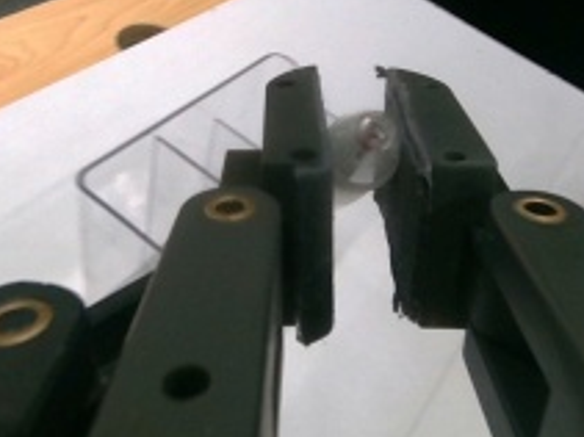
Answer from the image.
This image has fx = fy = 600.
Operator: What's the depth to the surface at (x=411, y=413) (metres)? Digits only.
Robot: 0.305
Operator: What's the depth to the surface at (x=411, y=167) (metres)? Digits only.
Robot: 0.097
Operator: What's the depth to the surface at (x=26, y=37) (metres)? Digits only.
Robot: 0.440
Operator: What's the depth to the surface at (x=9, y=430) (metres)? Digits only.
Robot: 0.052
Operator: What's the depth to the surface at (x=231, y=34) (metres)? Digits only.
Robot: 0.469
